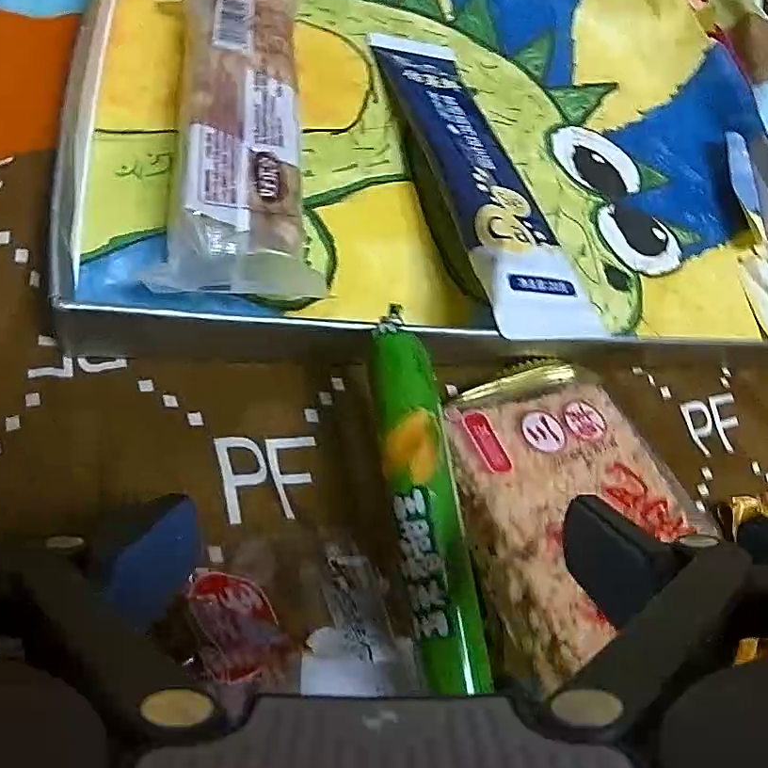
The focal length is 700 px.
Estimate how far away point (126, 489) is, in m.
0.170
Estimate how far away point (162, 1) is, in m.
0.261
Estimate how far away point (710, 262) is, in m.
0.324
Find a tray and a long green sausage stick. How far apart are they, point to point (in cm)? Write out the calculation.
Tray: at (66, 210), depth ≈ 18.3 cm
Long green sausage stick: at (425, 531), depth ≈ 16.3 cm
Gap in the image plane ≈ 13.0 cm
Depth gap = 18.3 - 16.3 = 2.0 cm
Straight-line distance = √(gap in the image plane² + depth gap²) = √(13.0² + 2.0²) = 13.2 cm
